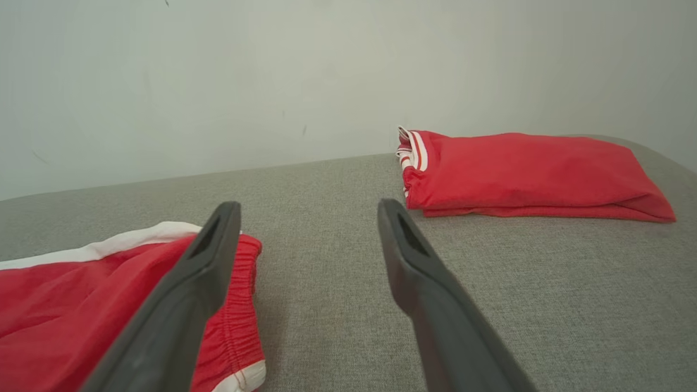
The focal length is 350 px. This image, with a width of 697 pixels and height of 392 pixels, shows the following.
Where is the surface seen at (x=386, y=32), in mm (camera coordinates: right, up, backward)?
(58, 252, -537)

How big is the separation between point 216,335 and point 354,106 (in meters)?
0.484

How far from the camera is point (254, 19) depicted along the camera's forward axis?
52.7 centimetres

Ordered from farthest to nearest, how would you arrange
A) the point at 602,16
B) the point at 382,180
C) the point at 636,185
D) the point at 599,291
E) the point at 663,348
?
1. the point at 602,16
2. the point at 382,180
3. the point at 636,185
4. the point at 599,291
5. the point at 663,348

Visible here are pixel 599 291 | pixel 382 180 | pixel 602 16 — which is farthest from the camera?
pixel 602 16

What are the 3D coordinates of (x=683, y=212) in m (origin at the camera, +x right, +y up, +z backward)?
(0.274, -0.014, -0.290)

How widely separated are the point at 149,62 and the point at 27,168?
1.212 ft

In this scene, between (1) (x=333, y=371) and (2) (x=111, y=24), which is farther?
(2) (x=111, y=24)

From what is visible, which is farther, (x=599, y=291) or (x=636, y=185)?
(x=636, y=185)

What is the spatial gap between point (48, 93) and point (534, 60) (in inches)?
32.73

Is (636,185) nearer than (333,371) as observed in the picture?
No

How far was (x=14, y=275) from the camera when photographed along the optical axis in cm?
27.1

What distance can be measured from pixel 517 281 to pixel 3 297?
15.60 inches

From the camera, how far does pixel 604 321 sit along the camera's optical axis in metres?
0.209

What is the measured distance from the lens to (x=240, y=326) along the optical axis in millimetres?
169

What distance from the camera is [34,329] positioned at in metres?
0.194

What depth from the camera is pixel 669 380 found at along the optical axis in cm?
17.6

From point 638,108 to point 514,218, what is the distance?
18.56 inches

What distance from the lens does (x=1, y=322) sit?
0.724ft

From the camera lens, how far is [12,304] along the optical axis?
0.246 meters

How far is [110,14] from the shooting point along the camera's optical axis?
1.711 ft

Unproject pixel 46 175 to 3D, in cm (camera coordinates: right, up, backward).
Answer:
(-61.6, 4.2, -64.8)

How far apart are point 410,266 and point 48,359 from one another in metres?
0.199
